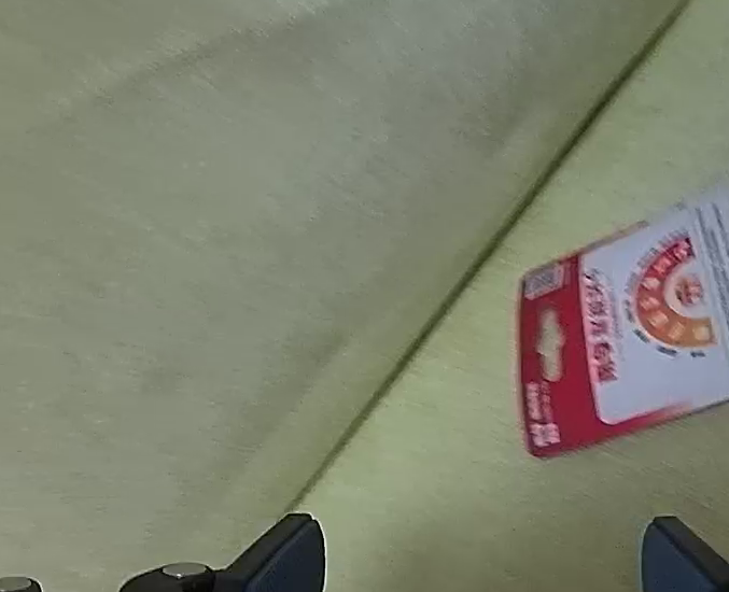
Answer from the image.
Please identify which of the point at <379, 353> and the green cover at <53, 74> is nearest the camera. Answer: the green cover at <53, 74>
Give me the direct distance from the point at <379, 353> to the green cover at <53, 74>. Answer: 15.2 centimeters
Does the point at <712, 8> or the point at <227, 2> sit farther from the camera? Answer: the point at <712, 8>
